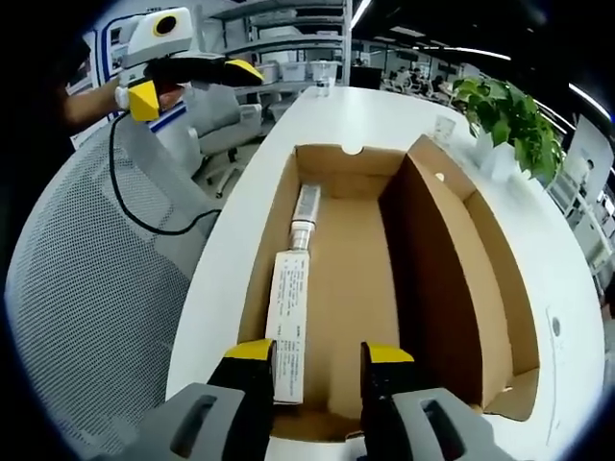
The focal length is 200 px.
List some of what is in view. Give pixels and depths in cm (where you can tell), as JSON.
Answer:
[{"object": "long white carton", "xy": [287, 322], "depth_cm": 13.0}, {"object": "lid", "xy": [464, 245], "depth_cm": 15.9}, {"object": "grey mesh chair", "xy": [86, 289]}]

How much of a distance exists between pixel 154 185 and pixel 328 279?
255 mm

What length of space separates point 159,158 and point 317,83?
3.018ft

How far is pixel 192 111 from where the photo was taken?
4.015ft

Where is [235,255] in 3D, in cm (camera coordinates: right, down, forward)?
(-10.2, 1.2, 24.4)

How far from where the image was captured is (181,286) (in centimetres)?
22.8

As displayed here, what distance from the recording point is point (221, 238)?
10.26 inches

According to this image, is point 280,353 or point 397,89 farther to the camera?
point 397,89

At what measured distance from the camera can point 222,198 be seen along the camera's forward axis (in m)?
1.471

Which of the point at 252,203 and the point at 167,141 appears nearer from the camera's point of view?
the point at 252,203

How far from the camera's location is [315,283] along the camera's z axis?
0.218 m

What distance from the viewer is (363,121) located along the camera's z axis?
1.821 ft

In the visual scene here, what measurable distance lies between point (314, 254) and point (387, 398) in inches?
7.60

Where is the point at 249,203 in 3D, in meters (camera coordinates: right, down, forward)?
(-0.106, -0.069, 0.304)

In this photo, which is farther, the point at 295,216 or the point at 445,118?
the point at 445,118

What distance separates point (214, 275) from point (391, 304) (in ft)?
0.682

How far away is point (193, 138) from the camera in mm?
1077

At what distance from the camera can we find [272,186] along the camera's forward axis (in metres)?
0.329
